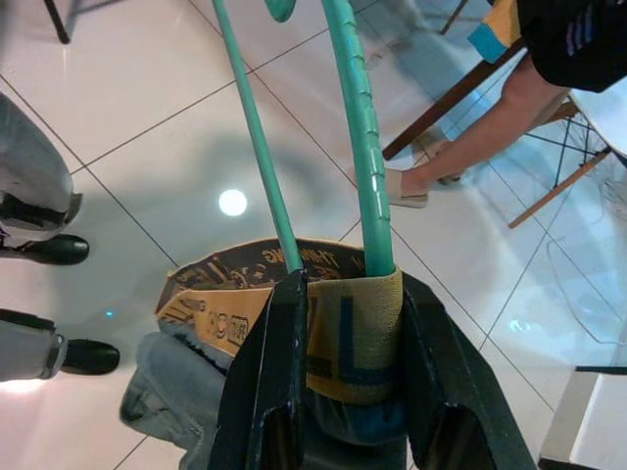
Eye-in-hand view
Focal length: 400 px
From the viewpoint of this photo, point <293, 253> is 11.4 cm away.
The photo places point <526, 267> at a depth of 121.7 cm.
In camera coordinates, point <587, 109> has a depth of 100.1 cm.
Measured in 3D, the distance from point <213, 195> to point <596, 416> is 113.2 cm.
The depth of point <50, 337> is 51.5 cm.
From where the picture was taken, point <423, 345> is about 7.3 cm away.
Along the camera's viewing axis, point <213, 195> is 96.3 cm out.
The vector from point <526, 267> to point <587, 109> has a length of 47.6 cm.
